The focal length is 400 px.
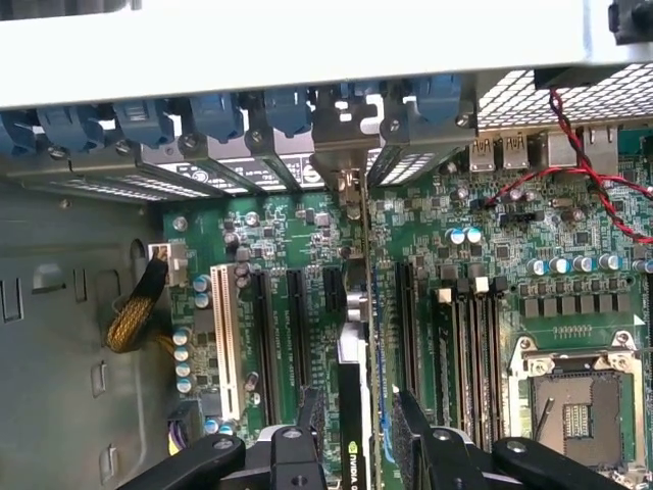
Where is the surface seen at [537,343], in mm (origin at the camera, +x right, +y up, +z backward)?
(122, -54, -231)

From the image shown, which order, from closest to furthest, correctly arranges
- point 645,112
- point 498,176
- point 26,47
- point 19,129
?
point 26,47 → point 19,129 → point 645,112 → point 498,176

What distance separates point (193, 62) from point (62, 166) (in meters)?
0.070

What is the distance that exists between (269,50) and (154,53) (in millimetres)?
23

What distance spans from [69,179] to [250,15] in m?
0.093

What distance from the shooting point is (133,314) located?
166 mm

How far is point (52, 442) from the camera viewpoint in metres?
0.145

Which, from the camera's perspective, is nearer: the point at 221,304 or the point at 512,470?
the point at 512,470

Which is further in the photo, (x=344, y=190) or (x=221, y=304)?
(x=221, y=304)

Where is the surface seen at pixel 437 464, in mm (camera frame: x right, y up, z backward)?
(25, -48, -90)

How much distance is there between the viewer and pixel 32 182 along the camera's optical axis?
0.426ft

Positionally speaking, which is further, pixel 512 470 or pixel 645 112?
pixel 645 112

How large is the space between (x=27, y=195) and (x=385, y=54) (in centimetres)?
13.3

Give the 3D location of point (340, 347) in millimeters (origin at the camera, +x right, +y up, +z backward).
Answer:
(6, -39, -162)

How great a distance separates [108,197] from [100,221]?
0.045 feet

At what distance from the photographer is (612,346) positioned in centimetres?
22.9

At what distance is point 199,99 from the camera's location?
0.105 m

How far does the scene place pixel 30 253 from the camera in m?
0.140

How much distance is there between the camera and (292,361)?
0.766ft

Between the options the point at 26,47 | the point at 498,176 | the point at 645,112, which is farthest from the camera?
the point at 498,176

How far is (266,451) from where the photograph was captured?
10.3 cm

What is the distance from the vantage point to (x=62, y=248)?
0.157 m

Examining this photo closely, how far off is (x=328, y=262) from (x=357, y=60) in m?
0.160
